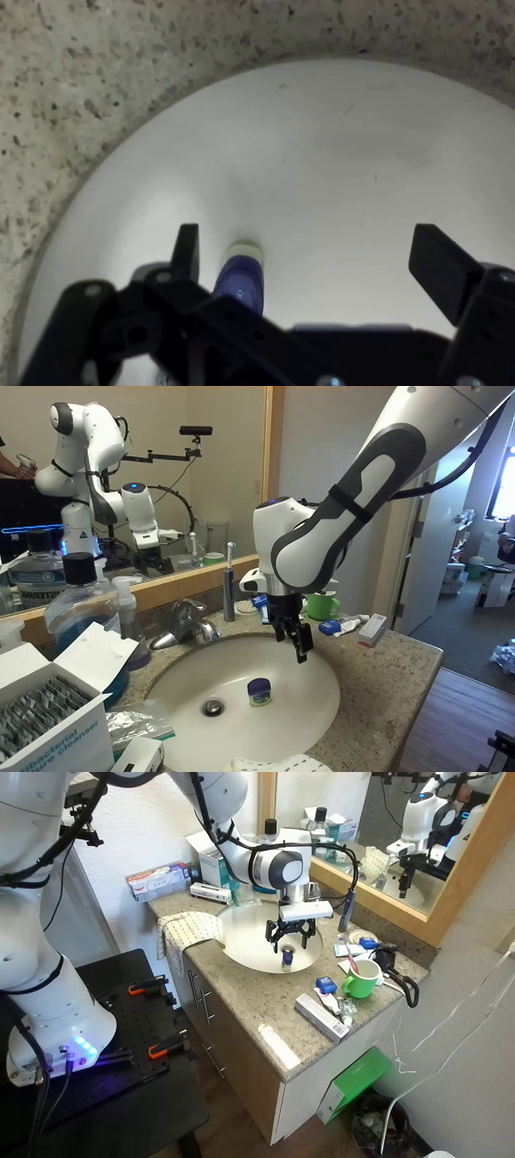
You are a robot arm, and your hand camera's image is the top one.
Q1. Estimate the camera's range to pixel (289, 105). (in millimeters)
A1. Roughly 236 millimetres.

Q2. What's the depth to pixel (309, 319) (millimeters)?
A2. Roughly 322 millimetres.

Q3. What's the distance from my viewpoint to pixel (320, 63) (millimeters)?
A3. Roughly 171 millimetres.

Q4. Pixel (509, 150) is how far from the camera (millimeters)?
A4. Roughly 236 millimetres.

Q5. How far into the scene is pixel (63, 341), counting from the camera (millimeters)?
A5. Roughly 86 millimetres.

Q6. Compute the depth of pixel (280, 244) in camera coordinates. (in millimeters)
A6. Roughly 299 millimetres.

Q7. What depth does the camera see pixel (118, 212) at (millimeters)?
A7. Roughly 266 millimetres.

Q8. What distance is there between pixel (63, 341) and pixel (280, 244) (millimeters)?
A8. Roughly 222 millimetres.

